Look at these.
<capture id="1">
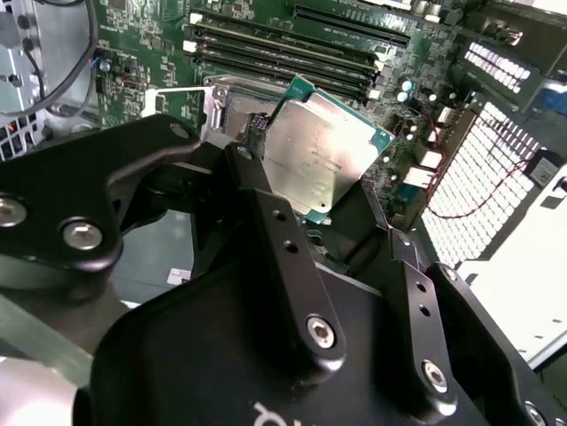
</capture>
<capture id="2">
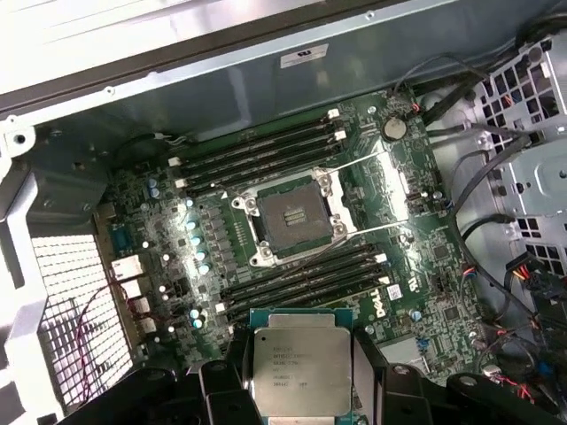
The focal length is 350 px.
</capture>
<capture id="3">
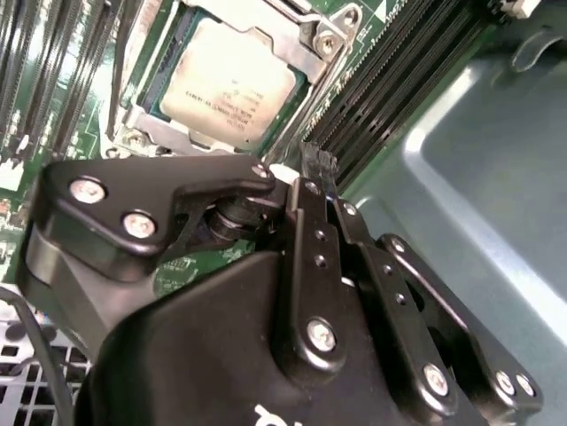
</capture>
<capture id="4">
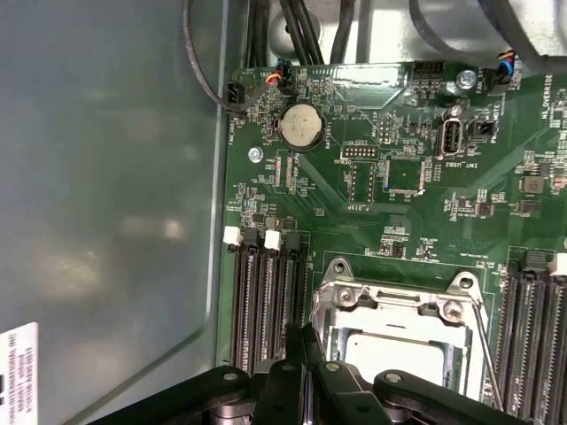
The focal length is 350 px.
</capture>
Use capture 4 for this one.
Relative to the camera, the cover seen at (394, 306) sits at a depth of 16 centimeters.
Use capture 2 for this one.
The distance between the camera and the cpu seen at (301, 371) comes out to 15 centimeters.
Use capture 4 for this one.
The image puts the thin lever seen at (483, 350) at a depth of 15 centimeters.
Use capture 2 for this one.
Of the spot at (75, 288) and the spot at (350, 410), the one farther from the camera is the spot at (75, 288).
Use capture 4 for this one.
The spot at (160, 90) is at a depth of 13 centimeters.
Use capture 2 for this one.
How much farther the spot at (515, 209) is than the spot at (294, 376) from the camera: 11 centimeters.
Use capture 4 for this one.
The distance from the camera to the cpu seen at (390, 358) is 16 centimeters.
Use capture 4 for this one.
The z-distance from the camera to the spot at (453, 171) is 15 centimeters.
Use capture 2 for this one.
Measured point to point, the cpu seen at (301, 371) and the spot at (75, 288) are 17 centimeters apart.
